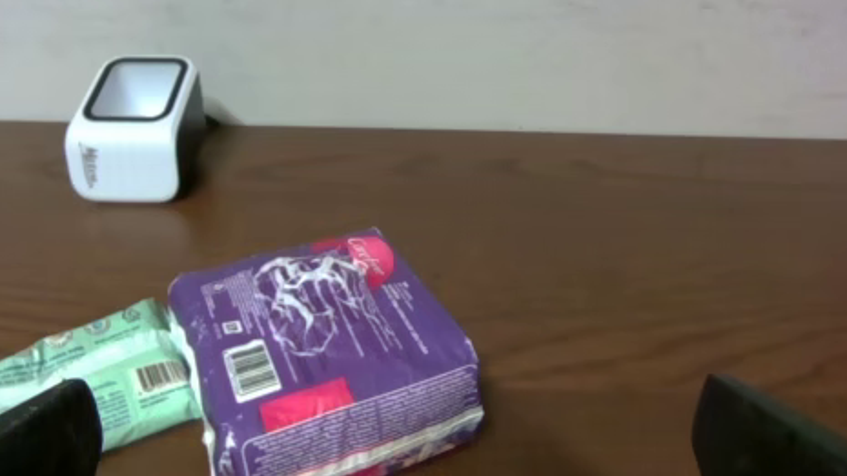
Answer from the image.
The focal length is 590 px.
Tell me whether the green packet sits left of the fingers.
Yes
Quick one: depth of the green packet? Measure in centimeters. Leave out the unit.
28.5
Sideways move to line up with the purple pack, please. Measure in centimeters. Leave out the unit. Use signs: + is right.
-2.3
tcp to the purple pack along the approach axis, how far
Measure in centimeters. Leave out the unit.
12.1
